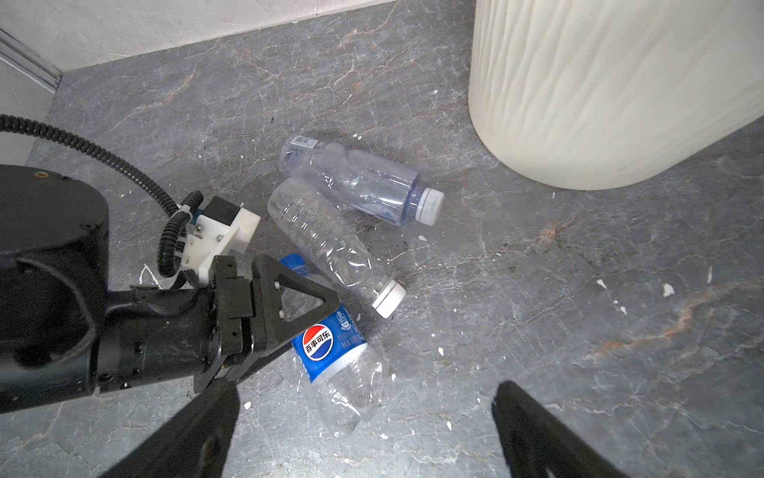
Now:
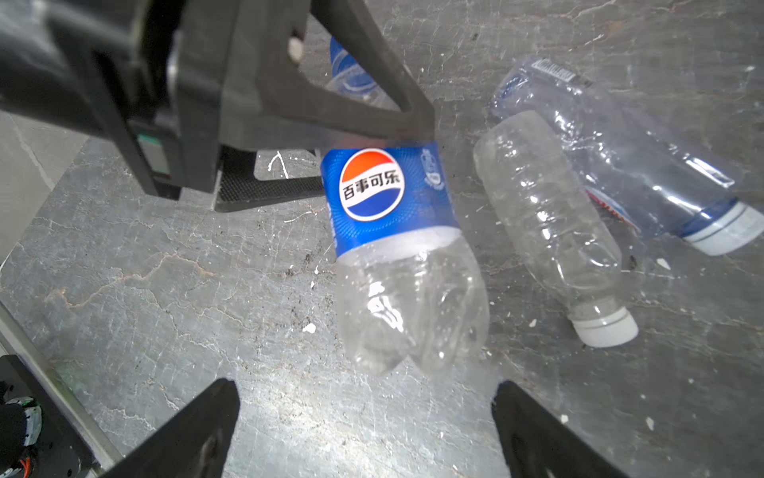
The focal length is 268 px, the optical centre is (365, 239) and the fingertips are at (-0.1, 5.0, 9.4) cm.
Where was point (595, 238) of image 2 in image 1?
[351, 248]
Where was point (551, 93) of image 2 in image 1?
[309, 156]
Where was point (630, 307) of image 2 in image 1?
[410, 277]
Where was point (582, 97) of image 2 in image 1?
[324, 155]
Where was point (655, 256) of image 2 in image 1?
[417, 235]
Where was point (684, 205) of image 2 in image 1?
[397, 203]
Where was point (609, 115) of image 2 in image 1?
[341, 162]
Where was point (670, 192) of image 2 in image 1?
[387, 199]
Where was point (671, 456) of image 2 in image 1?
[457, 367]
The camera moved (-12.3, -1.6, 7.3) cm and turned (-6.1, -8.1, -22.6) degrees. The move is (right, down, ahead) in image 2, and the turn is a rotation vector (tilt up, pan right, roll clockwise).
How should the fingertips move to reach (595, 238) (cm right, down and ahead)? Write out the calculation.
In image 1: (351, 248)
Lens distortion: small
Corrected for the turn = (351, 248) rotated by (6.1, 8.1, 22.6) degrees = (391, 221)
Disparity in x = 391 − 595 = -204 px
Pixels from centre = 391 − 365 = 26 px
Depth = (focal length × move right − pixels from centre × move ahead) / disparity = (268 × (-12.3) − 26 × 7.3) / (-204) = (-3296.4 − 189.8) / (-204) = -3486.2 / (-204) = 17.1 cm
Right of the camera = (x − centre x) × depth / focal length = (595 − 365) × 17.1 / 268 = 14.7 cm
Down from the camera = (y − centre y) × depth / focal length = (238 − 239) × 17.1 / 268 = -0.1 cm
Offset = (right, down, depth) − fingertips = (14.7, -0.1, 17.1) − (-0.1, 5.0, 9.4) = (14.8, -5.1, 7.7) cm
If I closed now, would that point be between the fingertips? no
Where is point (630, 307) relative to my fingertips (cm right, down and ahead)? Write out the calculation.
In image 1: (410, 277)
Lens distortion: small
Corrected for the turn = (410, 277) rotated by (6.1, 8.1, 22.6) degrees = (435, 272)
Disparity in x = 435 − 630 = -195 px
Pixels from centre = 435 − 365 = 70 px
Depth = (focal length × move right − pixels from centre × move ahead) / disparity = (268 × (-12.3) − 70 × 7.3) / (-195) = (-3296.4 − 511) / (-195) = -3807.4 / (-195) = 19.5 cm
Right of the camera ≈ 19.3 cm
Down from the camera ≈ 4.6 cm
Offset = (right, down, depth) − fingertips = (19.3, 4.6, 19.5) − (-0.1, 5.0, 9.4) = (19.4, -0.4, 10.1) cm
If I closed now, would that point be between the fingertips? no
